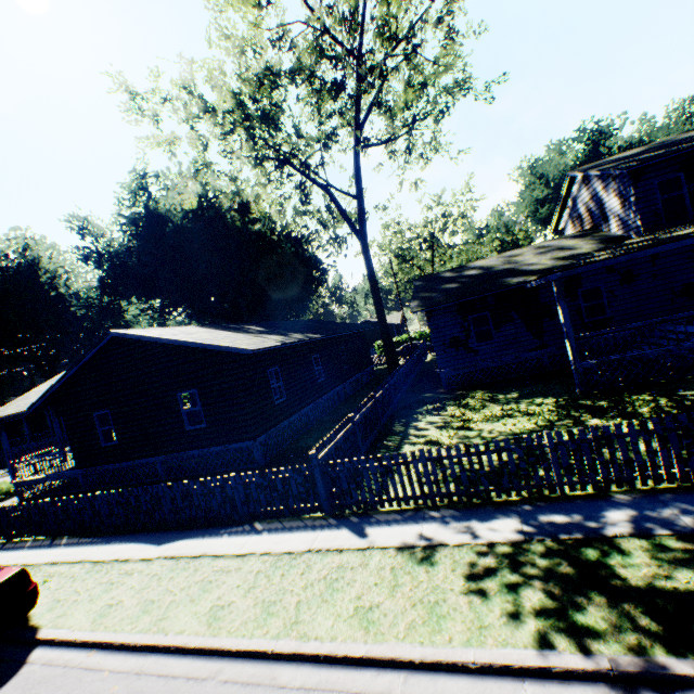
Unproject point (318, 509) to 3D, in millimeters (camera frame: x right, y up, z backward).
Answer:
(-730, -4121, -8820)

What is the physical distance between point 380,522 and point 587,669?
415cm

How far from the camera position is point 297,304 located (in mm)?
37562

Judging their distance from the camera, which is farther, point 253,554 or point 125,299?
point 125,299

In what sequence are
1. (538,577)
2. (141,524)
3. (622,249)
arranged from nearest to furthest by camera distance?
(538,577), (141,524), (622,249)

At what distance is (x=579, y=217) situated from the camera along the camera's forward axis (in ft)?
71.2

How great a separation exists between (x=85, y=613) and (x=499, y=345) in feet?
58.0

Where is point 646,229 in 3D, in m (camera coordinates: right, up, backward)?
(13.31, 5.22, -15.40)

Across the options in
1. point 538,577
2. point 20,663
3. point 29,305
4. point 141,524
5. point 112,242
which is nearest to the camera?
point 538,577

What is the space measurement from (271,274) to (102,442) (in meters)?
19.4

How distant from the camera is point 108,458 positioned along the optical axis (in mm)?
15961

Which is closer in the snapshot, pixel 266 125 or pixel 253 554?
pixel 253 554

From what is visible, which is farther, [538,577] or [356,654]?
[538,577]

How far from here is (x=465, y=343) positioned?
1814 cm

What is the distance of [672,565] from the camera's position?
454 centimetres

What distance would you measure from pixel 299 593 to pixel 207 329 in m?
14.7

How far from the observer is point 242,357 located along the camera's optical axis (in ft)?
45.8

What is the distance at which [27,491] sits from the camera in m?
18.1

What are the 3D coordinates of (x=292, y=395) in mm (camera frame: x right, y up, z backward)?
(-2683, -2364, -17000)

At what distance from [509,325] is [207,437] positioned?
590 inches

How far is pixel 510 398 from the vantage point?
14250 millimetres

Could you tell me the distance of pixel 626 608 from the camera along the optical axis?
4113 mm

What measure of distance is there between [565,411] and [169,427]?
49.3ft
